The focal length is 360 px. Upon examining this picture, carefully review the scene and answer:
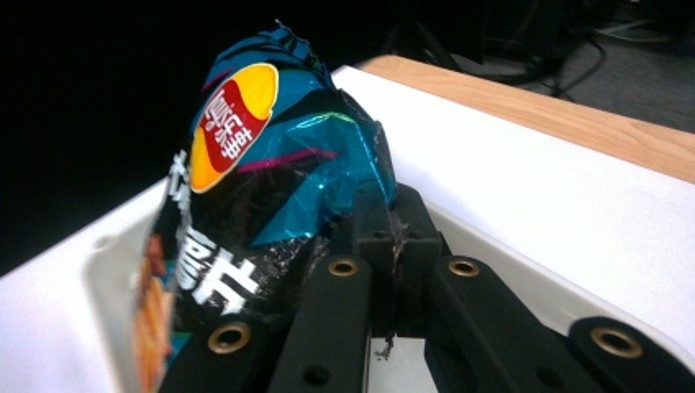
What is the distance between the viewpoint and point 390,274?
0.080m

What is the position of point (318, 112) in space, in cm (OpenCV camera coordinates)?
(-0.9, -2.7, 11.6)

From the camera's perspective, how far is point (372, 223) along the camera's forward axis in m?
0.086

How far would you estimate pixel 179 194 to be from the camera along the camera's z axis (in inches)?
6.71

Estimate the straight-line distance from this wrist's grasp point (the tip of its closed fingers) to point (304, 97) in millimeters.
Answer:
48

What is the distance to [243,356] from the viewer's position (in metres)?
0.054

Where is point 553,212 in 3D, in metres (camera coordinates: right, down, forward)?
(0.144, 0.011, 0.248)

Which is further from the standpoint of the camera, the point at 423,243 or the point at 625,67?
the point at 625,67

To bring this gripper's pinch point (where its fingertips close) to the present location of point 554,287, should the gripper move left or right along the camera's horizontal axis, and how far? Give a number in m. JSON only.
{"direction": "right", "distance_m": 0.094}

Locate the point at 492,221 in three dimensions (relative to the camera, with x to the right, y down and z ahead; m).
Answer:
(0.104, 0.018, 0.254)

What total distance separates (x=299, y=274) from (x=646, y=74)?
1640mm

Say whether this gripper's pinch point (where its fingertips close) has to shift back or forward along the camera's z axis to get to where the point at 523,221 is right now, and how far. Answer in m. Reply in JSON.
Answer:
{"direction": "forward", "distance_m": 0.136}

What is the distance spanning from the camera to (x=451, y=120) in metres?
0.341

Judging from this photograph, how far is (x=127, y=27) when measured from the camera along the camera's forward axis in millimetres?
722

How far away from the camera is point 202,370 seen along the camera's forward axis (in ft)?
0.168

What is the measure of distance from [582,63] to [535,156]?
1.431 meters

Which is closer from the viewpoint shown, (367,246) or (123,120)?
(367,246)

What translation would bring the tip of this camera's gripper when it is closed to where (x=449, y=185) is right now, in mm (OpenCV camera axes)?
(74, -15, 174)

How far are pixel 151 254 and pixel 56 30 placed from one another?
73.1 centimetres

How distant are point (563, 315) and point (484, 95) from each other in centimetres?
27.1

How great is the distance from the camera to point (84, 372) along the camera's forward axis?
23.9cm

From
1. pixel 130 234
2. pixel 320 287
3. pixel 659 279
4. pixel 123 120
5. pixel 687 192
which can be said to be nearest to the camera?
pixel 320 287

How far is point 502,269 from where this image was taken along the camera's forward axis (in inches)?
7.76

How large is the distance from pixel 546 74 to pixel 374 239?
5.236 feet

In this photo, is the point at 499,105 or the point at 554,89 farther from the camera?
the point at 554,89

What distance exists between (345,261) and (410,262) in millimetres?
16

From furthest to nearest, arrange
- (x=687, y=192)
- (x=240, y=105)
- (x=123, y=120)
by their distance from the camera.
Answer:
1. (x=123, y=120)
2. (x=687, y=192)
3. (x=240, y=105)
